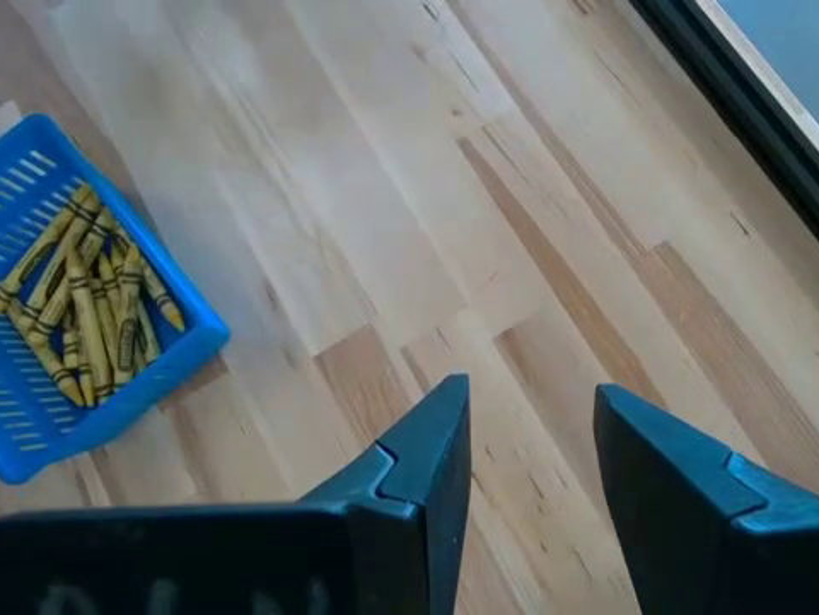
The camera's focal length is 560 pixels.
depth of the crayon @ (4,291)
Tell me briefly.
Approximately 30.8cm.

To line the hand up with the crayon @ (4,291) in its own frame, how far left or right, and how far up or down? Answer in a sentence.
Move 28.7cm to the left and 4.4cm down.

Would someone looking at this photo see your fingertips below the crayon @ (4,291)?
Yes.

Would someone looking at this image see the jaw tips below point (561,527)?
No.

